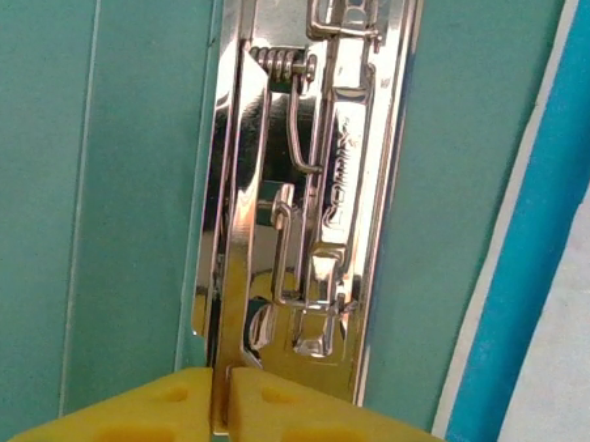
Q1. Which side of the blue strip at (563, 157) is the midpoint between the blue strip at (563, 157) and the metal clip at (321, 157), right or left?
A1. Left

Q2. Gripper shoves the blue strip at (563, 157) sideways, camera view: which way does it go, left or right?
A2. Right

